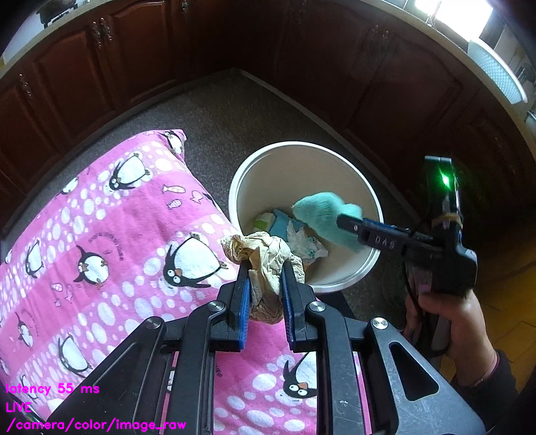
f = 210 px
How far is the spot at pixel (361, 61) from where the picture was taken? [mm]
594

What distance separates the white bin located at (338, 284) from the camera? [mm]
264

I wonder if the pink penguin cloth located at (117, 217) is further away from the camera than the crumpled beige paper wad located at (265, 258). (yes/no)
Yes

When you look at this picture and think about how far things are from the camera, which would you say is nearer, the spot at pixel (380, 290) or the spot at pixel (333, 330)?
spot at pixel (333, 330)

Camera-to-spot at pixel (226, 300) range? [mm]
83

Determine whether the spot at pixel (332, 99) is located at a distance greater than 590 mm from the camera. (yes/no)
Yes

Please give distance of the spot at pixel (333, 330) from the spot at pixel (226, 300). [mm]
46

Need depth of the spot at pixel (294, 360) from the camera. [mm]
139

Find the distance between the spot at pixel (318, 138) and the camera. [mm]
1022

